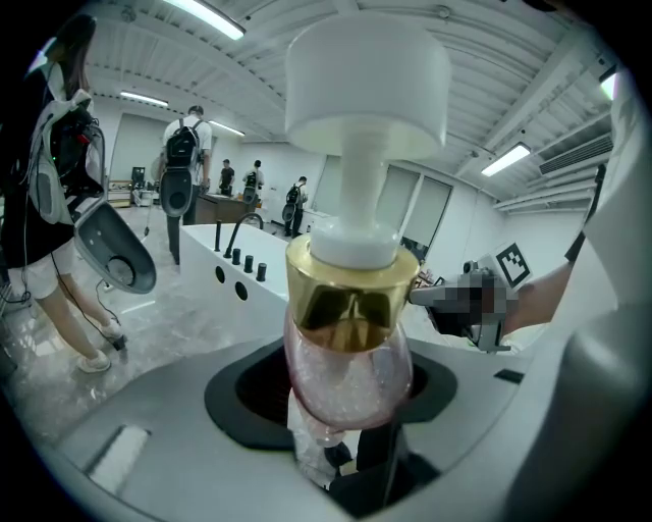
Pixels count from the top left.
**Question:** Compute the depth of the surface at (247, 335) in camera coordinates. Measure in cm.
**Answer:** 86 centimeters.

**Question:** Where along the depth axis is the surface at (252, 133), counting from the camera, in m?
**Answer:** 3.90 meters.

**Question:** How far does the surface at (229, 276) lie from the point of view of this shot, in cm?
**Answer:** 79 centimeters.

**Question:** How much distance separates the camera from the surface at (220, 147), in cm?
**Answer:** 446 centimeters.

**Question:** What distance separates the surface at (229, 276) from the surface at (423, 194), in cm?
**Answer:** 425 centimeters.

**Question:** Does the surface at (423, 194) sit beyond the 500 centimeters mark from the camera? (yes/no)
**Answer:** No.

